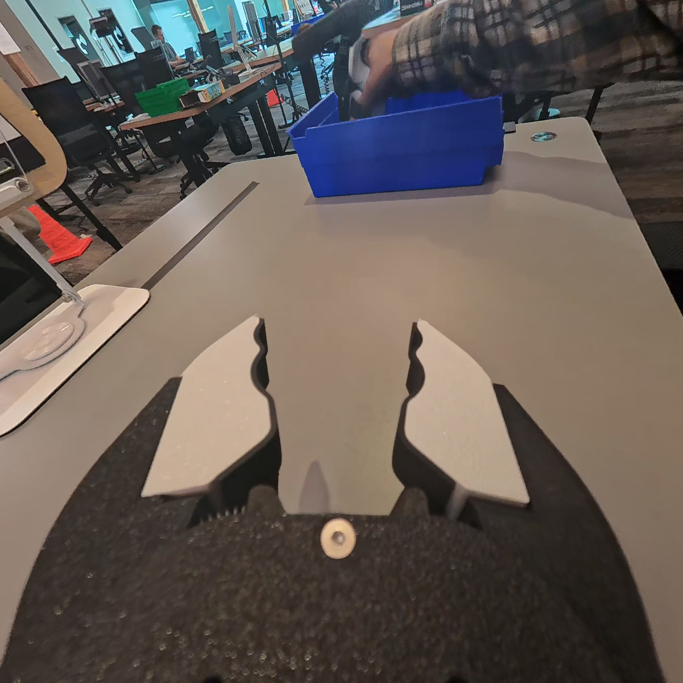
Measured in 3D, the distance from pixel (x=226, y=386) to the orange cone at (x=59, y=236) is 355.5 cm.
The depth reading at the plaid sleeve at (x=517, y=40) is 28.8 cm.
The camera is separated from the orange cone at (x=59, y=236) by 250.5 cm.
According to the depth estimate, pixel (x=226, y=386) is 8.6 cm from the camera.
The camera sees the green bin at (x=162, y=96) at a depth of 180.0 cm.
